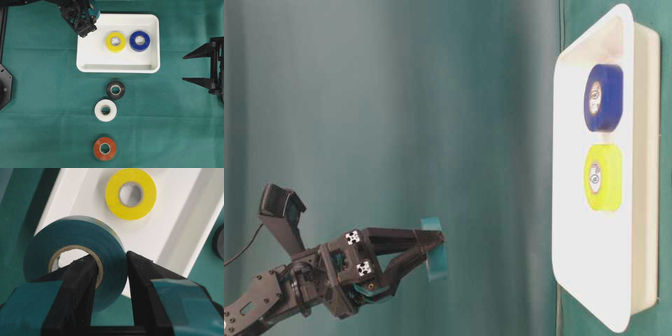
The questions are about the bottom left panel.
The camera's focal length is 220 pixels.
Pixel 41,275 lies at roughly 0.15 meters from the camera.
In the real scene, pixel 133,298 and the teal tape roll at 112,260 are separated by 0.03 meters, point to point.
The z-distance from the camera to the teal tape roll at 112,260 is 0.15 meters.
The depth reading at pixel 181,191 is 0.34 meters.
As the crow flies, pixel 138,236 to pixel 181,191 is 0.09 meters.
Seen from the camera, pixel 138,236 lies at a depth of 0.35 meters.
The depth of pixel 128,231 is 0.35 meters.
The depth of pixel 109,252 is 0.15 meters.
